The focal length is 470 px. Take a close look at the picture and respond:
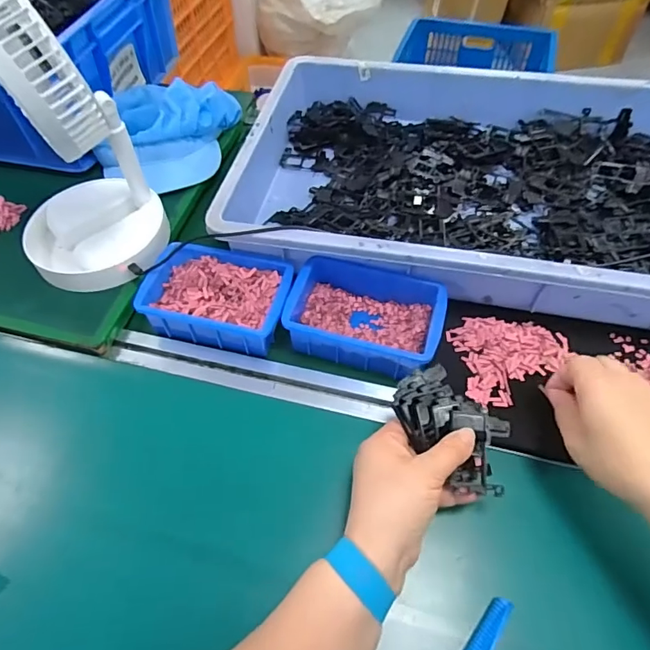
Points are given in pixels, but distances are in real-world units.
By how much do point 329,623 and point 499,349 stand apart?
0.295 metres

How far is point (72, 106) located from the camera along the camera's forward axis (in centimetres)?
36.0

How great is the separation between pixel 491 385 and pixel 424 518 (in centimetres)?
17.2

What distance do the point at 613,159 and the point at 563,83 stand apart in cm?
11.9

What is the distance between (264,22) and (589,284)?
4.298ft

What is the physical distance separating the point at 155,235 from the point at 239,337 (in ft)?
0.536

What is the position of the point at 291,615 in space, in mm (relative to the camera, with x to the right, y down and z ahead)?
(-21, 179, 287)

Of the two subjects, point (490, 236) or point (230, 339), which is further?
point (490, 236)

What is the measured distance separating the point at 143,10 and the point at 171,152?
225mm

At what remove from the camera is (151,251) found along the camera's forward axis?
0.514 meters

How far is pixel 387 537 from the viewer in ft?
1.014

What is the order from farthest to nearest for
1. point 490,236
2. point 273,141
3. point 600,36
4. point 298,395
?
point 600,36 → point 273,141 → point 490,236 → point 298,395

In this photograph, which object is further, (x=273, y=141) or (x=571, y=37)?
(x=571, y=37)

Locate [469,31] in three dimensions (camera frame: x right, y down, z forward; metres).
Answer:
(0.468, -0.956, 1.578)

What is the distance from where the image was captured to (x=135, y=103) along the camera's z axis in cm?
62.1

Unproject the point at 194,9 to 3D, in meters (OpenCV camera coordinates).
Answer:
(-0.313, -0.752, 1.109)

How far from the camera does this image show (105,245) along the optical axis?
516 millimetres

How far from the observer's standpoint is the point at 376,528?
31.0cm

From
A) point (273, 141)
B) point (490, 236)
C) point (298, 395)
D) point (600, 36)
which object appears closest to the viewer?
point (298, 395)

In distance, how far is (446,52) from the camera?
1.615m

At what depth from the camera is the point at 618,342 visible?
487 millimetres

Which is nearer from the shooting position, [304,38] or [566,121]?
[566,121]

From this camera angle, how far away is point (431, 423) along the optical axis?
37.8 cm
